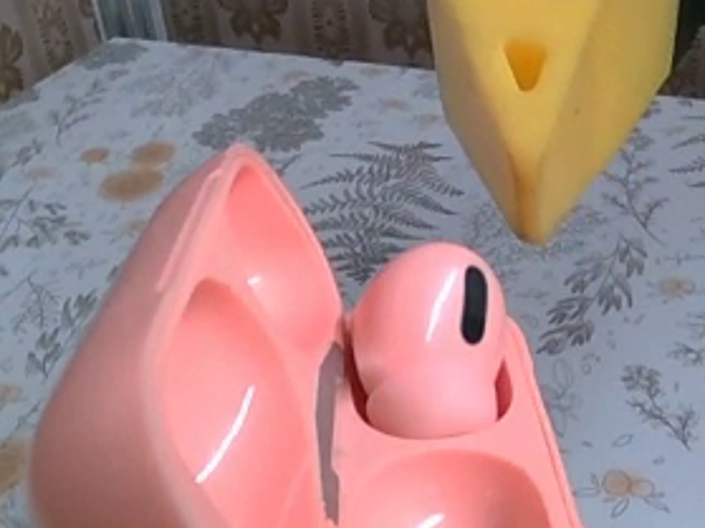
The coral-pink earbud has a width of fourteen millimetres.
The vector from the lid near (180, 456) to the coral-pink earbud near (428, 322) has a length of thirty-nine millimetres.
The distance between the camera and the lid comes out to fifty-four millimetres.
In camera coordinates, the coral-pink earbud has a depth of ninety millimetres.
